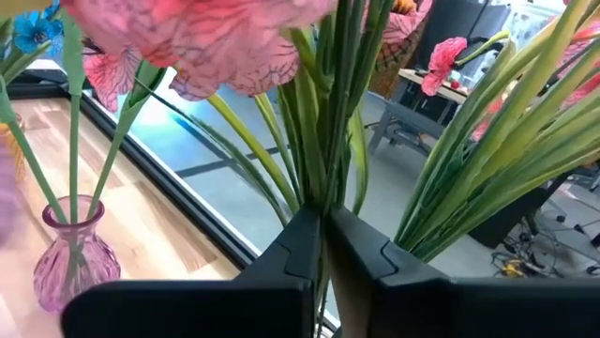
Would shoving the flower at (38, 32) rightward bring it closer to the middle of the picture? yes
Is the statement 'the flower at (38, 32) is to the right of the gripper, as the camera sees it' false or true? false
